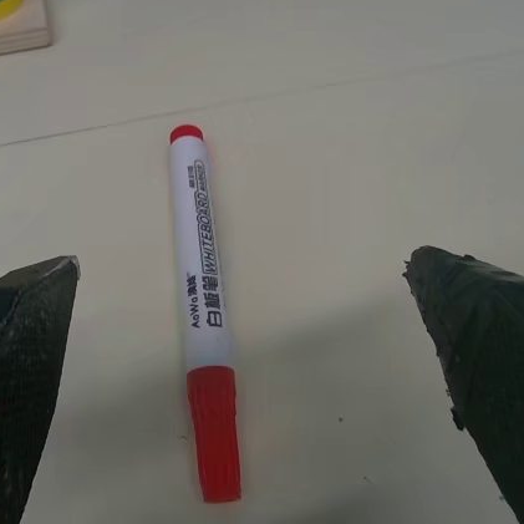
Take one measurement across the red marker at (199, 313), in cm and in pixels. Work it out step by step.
True size ≈ 1.2 cm
Opposite edges: (184, 315), (224, 312)
Size in the image = √((224 − 184)² + (315 − 312)²) = 40 px
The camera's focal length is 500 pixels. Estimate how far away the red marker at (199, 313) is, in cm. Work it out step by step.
Distance from the camera = focal length × true size ÷ size in the image = 500 × 1.2 ÷ 40 = 15.0 cm
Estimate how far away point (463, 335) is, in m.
0.08
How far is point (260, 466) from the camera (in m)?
0.13
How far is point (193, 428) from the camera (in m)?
0.14
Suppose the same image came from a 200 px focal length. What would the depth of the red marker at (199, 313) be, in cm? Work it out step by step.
Distance from the camera = focal length × true size ÷ size in the image = 200 × 1.2 ÷ 40 = 6.0 cm
